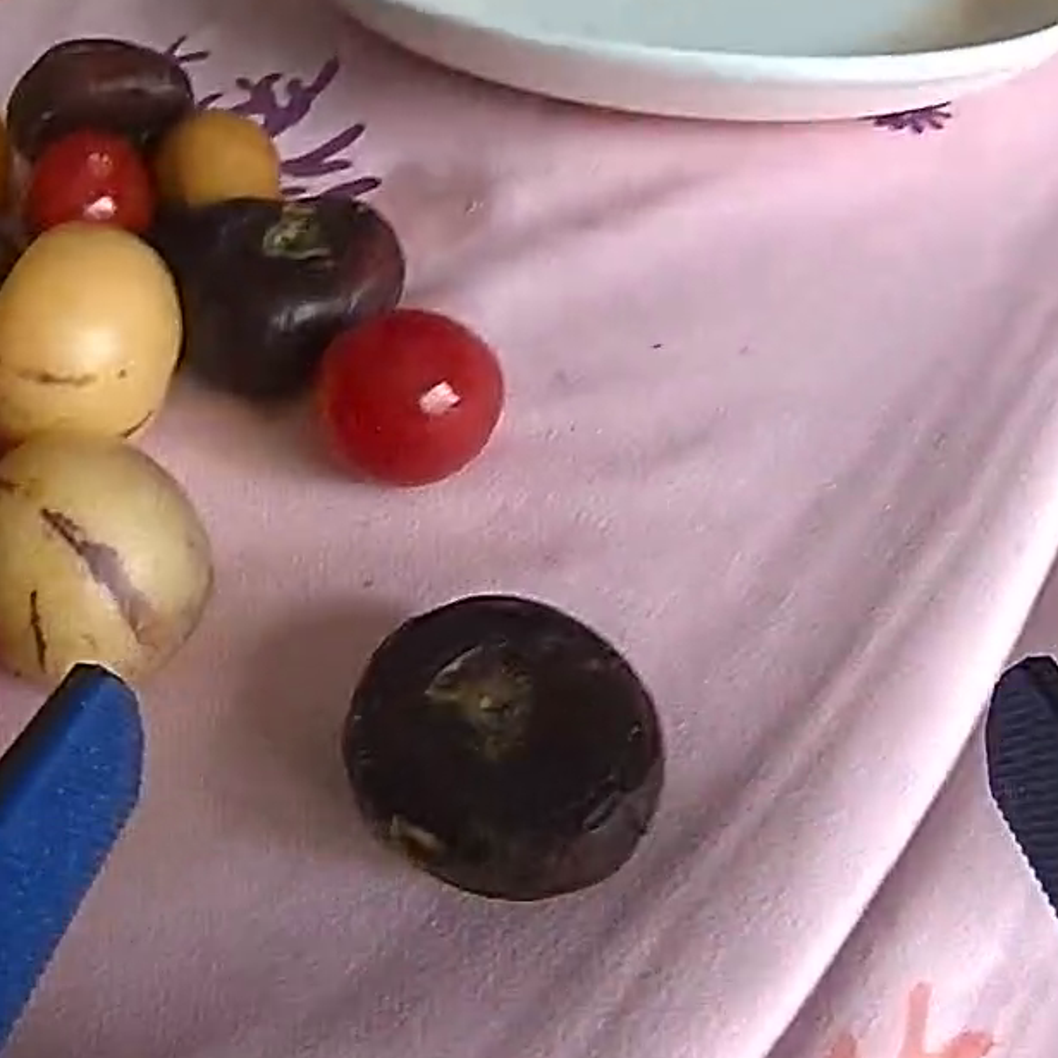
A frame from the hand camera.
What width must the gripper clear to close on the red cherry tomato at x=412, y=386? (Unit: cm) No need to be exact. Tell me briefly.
The red cherry tomato at x=412, y=386: about 3 cm.
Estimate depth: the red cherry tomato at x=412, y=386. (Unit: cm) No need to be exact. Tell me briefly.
Roughly 16 cm from the viewpoint.
